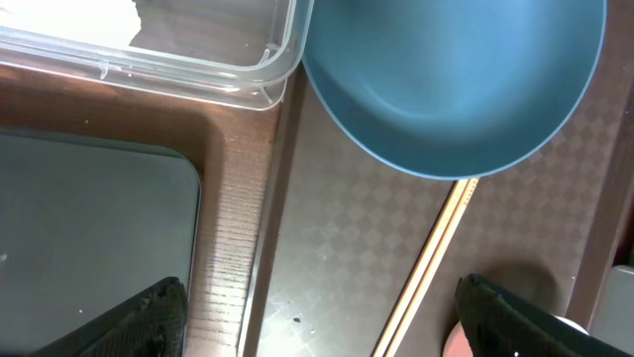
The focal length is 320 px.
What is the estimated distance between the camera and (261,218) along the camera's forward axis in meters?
0.242

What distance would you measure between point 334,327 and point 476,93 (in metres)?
0.219

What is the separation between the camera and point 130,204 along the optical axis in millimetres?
227

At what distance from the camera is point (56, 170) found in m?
0.218

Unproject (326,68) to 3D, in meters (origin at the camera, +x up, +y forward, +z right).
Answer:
(0.077, 0.226, 0.005)

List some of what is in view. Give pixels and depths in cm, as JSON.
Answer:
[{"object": "dark blue plate", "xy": [456, 79], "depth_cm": 24.9}, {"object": "tray", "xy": [337, 228], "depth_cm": 25.1}]

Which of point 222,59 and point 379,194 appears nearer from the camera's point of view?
point 222,59

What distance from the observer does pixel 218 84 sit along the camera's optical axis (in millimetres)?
226

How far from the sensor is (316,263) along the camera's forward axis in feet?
0.826

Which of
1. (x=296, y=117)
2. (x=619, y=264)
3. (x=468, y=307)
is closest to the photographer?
(x=468, y=307)

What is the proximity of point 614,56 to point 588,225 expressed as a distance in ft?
0.476

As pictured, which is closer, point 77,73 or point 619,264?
point 77,73

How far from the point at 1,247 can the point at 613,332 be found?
1.612 feet

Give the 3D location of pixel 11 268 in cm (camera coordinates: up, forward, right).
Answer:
(-6.2, 22.1, -21.4)

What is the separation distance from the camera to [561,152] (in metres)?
0.270

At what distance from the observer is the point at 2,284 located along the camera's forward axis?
8.72 inches

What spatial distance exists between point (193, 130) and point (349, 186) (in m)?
0.121

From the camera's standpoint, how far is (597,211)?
28.3cm
